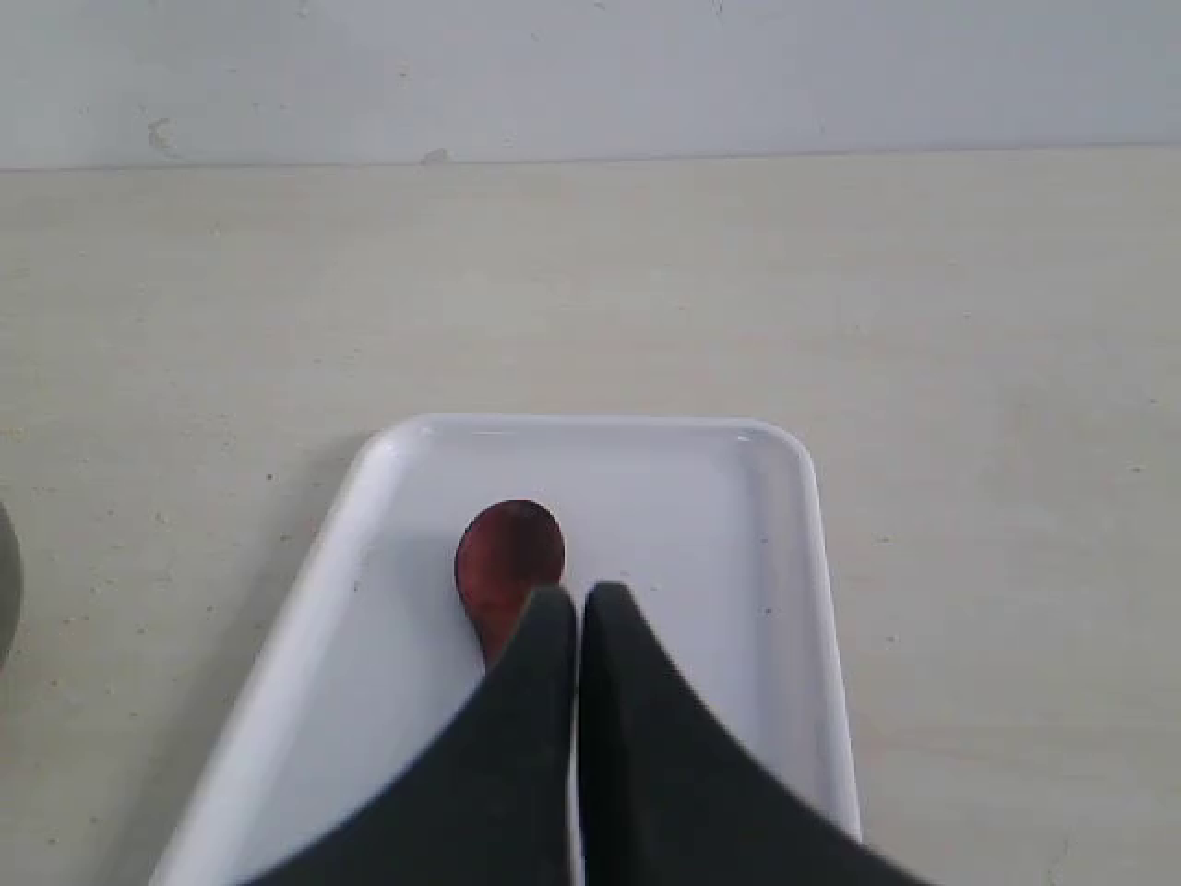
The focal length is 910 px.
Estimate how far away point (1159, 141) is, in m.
0.655
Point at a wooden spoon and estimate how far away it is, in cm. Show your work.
Pixel: (508, 560)
Edge pixels: (465, 613), (549, 510)
Size in the image = √((549 - 465)² + (613 - 510)²) = 133 px
Real size ≈ 5.0 cm
Distance = focal length · real size / size in the image = 910 · 5.0 / 133 = 34.2 cm
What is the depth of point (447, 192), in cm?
66.2
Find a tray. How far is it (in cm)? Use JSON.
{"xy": [737, 538], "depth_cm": 36.4}
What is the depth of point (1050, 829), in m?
0.264
